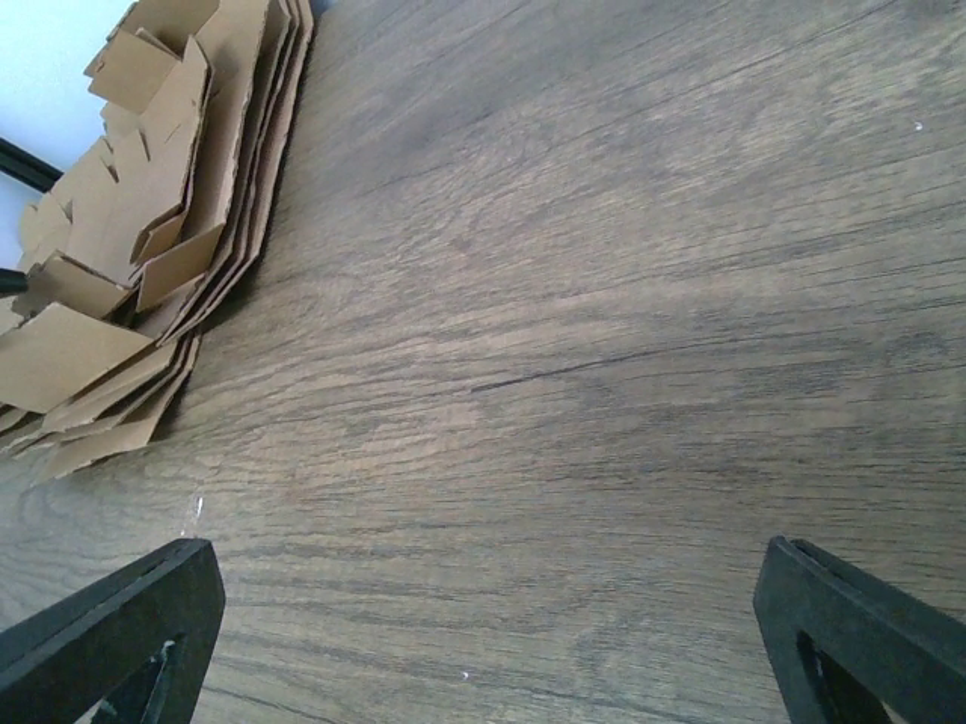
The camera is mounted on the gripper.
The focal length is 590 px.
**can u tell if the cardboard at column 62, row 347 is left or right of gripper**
Left.

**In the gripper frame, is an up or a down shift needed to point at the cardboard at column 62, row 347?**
Down.

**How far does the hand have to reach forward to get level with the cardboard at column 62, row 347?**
27.8 cm.

